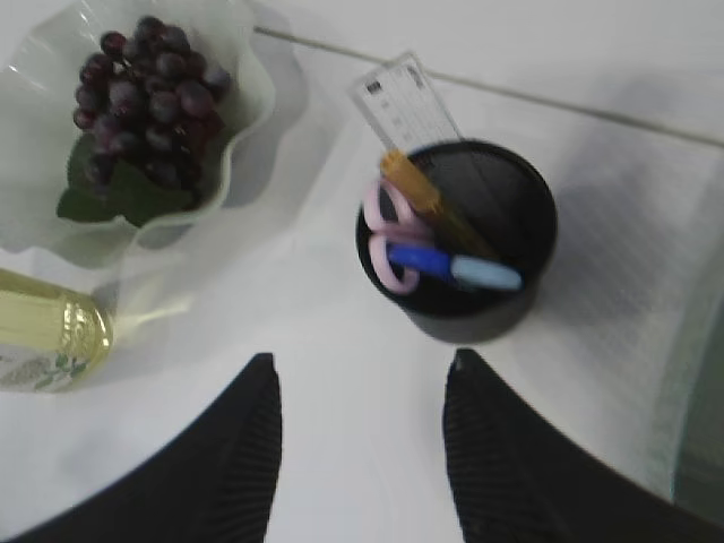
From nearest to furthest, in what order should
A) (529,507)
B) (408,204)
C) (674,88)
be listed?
(529,507) → (408,204) → (674,88)

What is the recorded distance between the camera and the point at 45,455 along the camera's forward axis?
363 millimetres

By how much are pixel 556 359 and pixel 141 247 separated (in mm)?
281

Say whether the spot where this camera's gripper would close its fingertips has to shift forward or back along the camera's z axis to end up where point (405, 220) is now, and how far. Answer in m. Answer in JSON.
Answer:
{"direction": "forward", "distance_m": 0.118}

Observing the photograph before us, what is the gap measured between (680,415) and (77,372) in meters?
0.348

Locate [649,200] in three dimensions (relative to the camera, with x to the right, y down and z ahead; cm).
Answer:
(15.9, -2.8, 31.2)

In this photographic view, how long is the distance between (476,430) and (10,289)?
308 millimetres

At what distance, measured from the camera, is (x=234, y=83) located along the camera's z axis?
374 millimetres

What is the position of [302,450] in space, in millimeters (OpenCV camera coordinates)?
(-36, 116, 321)

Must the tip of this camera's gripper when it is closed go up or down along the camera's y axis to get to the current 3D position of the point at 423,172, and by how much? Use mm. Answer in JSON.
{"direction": "up", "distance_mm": 60}

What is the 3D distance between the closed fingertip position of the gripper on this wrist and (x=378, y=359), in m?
0.208

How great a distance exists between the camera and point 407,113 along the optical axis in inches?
8.81

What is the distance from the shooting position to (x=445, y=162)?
250 millimetres

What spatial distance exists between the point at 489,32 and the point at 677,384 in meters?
0.244

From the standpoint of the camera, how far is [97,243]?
0.353 meters

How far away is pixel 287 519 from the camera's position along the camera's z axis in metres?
0.313

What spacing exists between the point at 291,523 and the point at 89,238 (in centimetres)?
21.4

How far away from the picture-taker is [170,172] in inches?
13.26

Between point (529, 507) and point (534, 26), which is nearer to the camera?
point (529, 507)

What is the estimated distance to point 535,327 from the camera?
0.308 meters

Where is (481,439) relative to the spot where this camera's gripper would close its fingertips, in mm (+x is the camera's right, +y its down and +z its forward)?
(20, 5, -30)

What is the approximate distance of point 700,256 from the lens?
0.974ft

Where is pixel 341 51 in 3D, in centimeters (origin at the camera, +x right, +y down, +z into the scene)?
(-1.7, -14.4, 40.3)

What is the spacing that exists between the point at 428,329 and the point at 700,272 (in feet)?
0.483

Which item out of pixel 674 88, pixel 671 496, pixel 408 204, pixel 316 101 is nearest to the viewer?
pixel 408 204

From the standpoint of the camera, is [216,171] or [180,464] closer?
[180,464]

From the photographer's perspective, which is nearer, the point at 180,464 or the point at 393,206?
the point at 180,464
